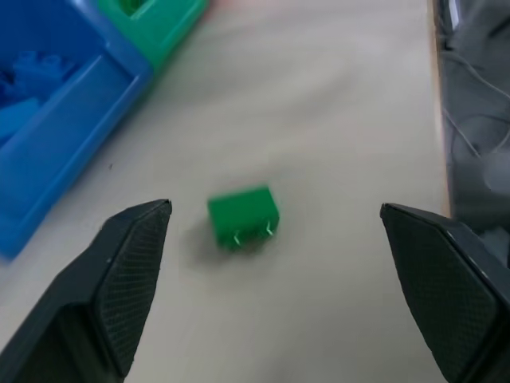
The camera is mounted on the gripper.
**To pick up the green block, how wide is it across, in centimetres? Roughly is fine.**
3 cm

**What depth would a depth sensor at the camera report for the green block, in centimetres? Roughly is fine.**
The green block sits about 15 cm away.

